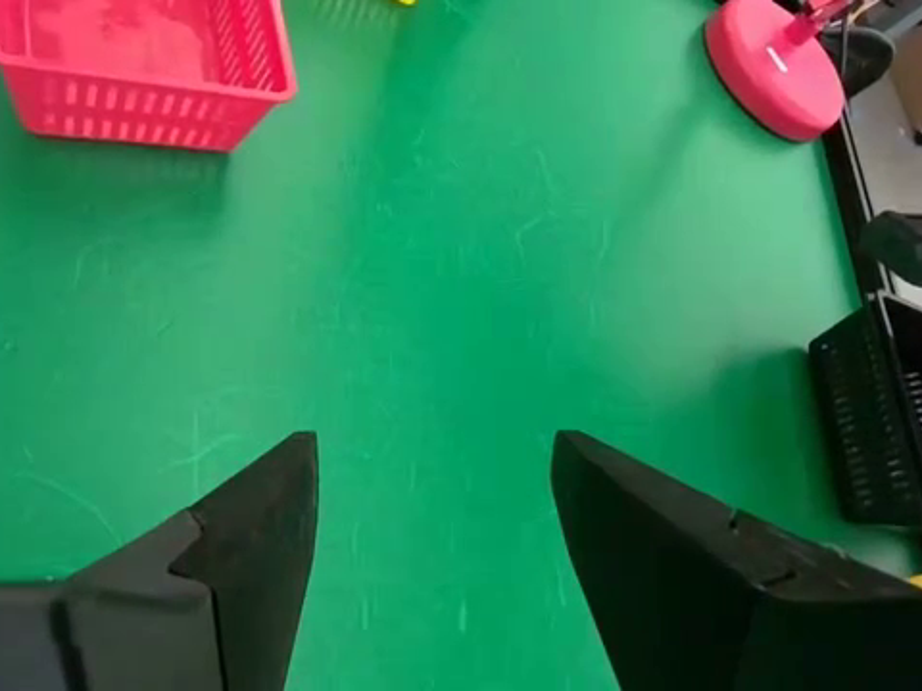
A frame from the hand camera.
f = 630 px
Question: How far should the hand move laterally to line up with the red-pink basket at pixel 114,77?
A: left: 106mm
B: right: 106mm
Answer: A

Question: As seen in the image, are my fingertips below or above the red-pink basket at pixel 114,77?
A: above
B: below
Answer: B

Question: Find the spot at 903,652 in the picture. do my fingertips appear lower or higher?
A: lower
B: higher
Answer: B

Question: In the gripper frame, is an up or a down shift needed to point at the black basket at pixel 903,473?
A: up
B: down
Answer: B

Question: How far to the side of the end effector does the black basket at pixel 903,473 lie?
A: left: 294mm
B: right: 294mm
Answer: B

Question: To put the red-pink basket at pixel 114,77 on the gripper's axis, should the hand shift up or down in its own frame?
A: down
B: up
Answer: B

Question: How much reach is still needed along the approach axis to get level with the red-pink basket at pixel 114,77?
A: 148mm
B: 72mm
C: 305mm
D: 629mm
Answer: A

